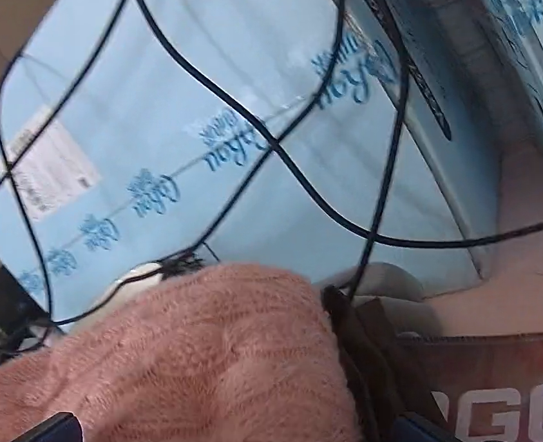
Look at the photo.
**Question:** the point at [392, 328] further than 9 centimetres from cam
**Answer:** Yes.

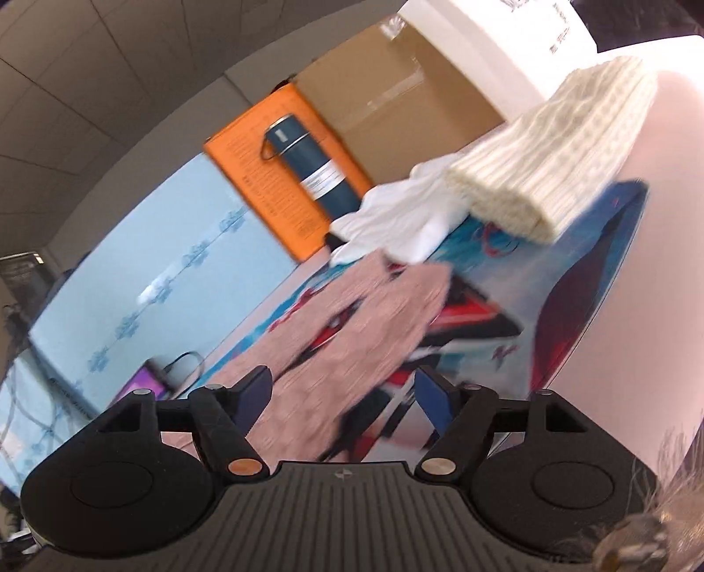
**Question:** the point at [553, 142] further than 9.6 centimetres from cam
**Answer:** Yes.

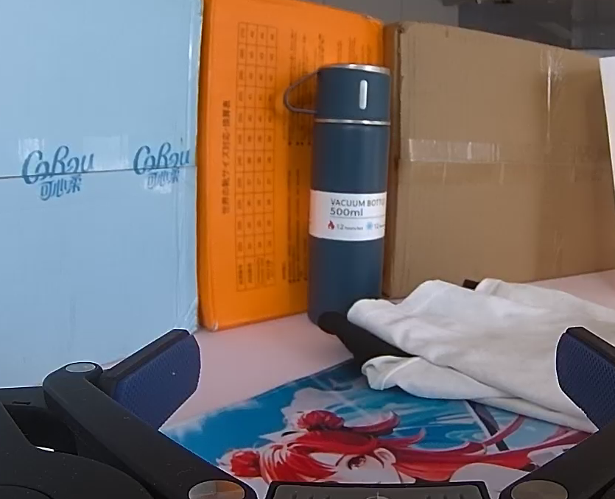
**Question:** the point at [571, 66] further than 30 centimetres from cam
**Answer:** Yes.

